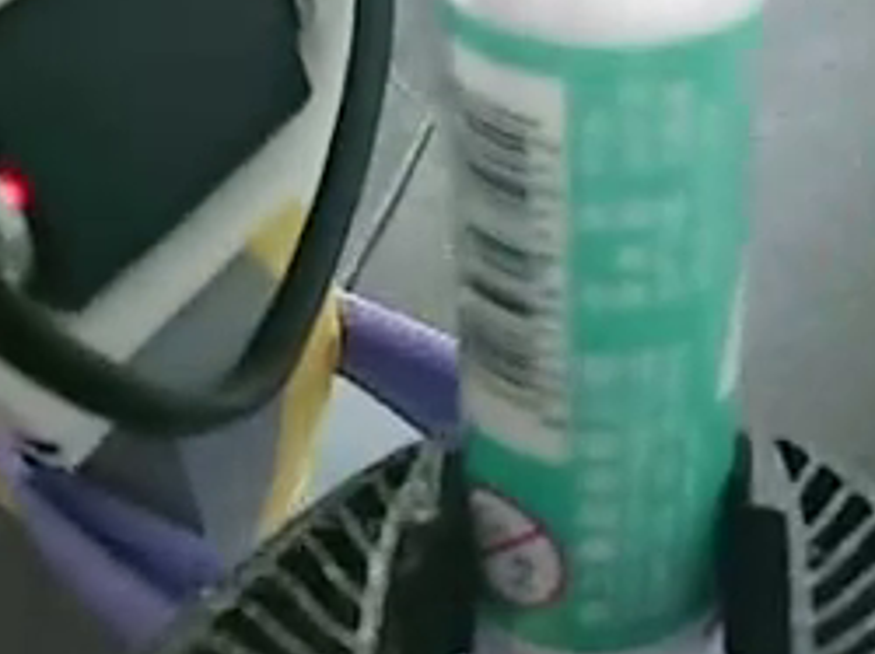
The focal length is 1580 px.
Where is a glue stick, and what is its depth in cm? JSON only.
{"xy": [600, 253], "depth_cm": 10.9}
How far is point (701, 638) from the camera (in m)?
0.128
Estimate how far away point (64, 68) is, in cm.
11.4
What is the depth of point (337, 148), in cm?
14.0
